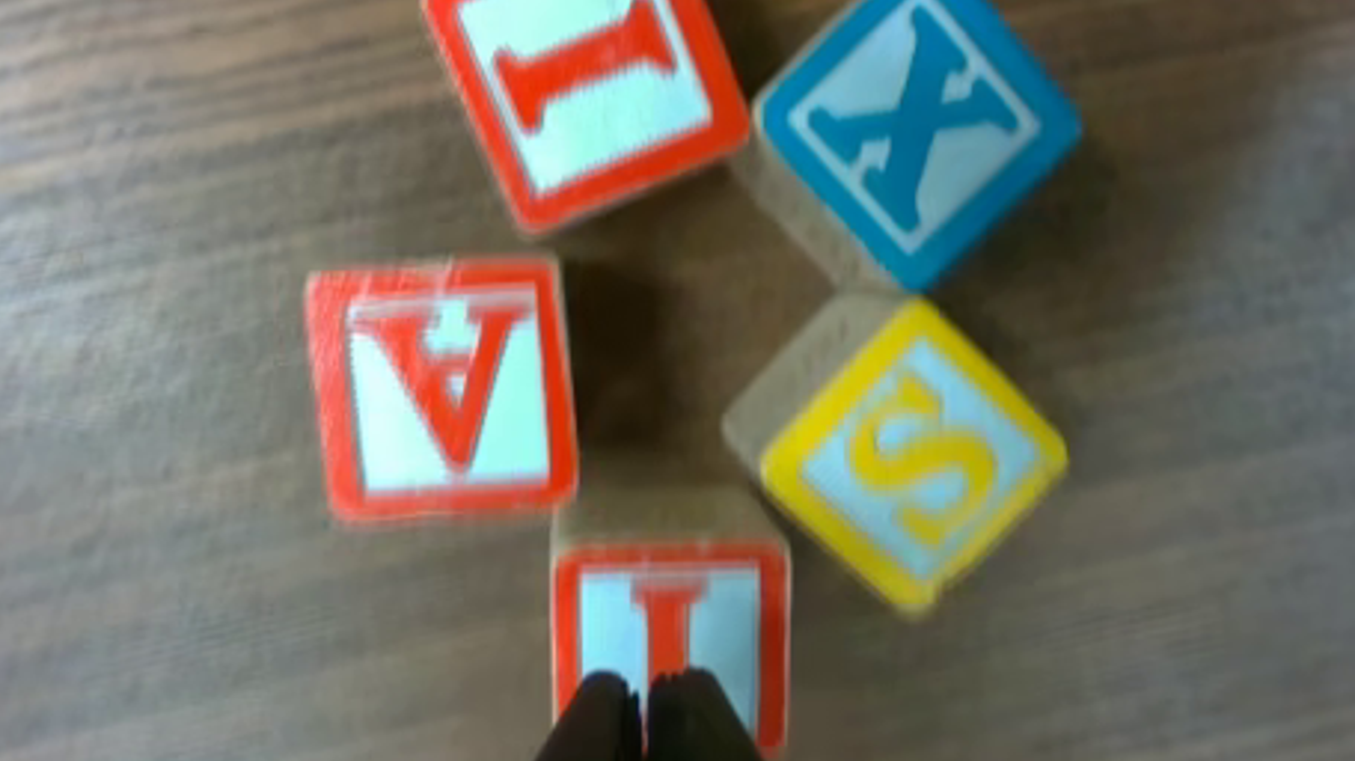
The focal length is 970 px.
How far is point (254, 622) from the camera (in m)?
0.147
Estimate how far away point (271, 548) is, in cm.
14.5
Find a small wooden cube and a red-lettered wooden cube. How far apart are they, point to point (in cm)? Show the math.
Small wooden cube: pixel (670, 572), depth ~ 11.6 cm
Red-lettered wooden cube: pixel (572, 22), depth ~ 10.9 cm
Offset in the image plane ~ 6.5 cm
Depth offset = 11.6 - 10.9 = 0.7 cm
Straight-line distance = sqrt(offset in the image plane**2 + depth offset**2) = sqrt(6.5**2 + 0.7**2) = 6.5 cm
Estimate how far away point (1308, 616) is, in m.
0.161
